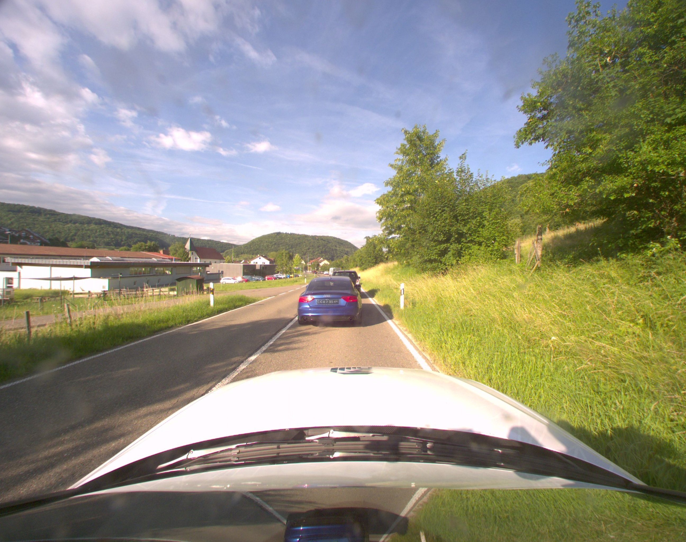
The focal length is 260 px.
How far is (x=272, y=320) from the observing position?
26.1 feet

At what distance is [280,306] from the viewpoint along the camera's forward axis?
1138 centimetres

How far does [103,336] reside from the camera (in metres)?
5.50

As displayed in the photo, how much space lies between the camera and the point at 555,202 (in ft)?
20.7

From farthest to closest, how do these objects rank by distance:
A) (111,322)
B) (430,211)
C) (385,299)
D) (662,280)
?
(430,211), (385,299), (111,322), (662,280)

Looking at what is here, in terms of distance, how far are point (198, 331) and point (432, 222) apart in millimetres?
14814

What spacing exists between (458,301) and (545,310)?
7.83 feet

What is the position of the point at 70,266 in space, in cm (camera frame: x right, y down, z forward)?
(-4573, -56, 4223)

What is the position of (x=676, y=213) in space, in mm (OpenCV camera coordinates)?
(6580, -1099, 5137)

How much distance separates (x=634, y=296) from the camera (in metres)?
4.49

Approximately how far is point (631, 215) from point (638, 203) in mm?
745

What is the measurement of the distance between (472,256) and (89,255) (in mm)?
79613

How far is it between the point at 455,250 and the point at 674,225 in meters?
11.0

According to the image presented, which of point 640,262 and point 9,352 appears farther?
point 640,262

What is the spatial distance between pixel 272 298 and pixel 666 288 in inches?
571

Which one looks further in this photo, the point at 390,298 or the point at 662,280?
the point at 390,298

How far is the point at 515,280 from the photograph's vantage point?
759cm

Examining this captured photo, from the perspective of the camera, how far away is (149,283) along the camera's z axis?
167 feet

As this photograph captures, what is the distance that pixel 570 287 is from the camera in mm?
6110

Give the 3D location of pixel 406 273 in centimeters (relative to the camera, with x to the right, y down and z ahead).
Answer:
(544, 37, 2369)

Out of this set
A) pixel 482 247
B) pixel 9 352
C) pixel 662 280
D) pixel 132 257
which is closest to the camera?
pixel 9 352

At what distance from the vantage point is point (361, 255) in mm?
63586

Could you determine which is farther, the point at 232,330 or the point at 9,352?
the point at 232,330
